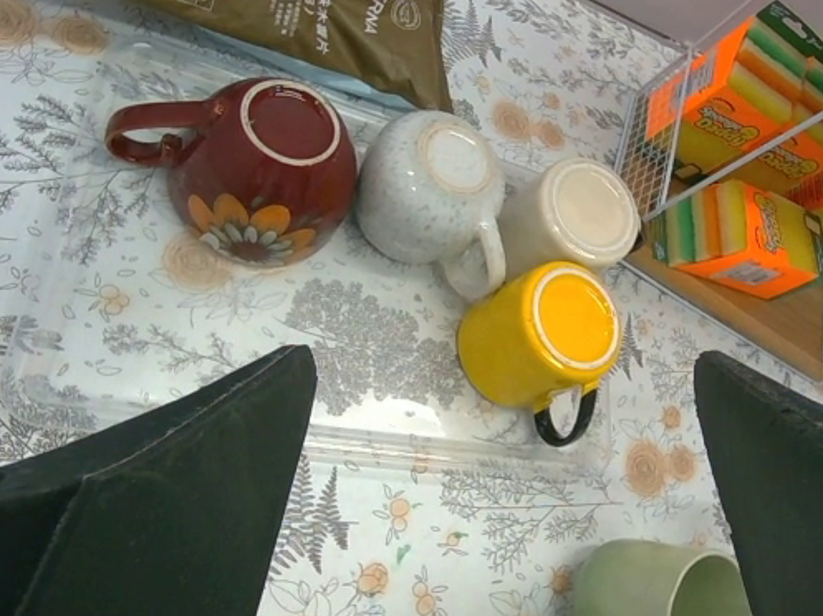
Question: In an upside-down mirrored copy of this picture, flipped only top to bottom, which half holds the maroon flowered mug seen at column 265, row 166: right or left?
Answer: left

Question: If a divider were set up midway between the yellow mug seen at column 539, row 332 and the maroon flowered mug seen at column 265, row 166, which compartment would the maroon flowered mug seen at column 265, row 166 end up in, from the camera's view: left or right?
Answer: left

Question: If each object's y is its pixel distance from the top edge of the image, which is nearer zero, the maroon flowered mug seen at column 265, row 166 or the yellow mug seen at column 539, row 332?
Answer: the maroon flowered mug

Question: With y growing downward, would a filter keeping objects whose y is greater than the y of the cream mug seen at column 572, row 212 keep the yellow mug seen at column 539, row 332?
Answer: yes

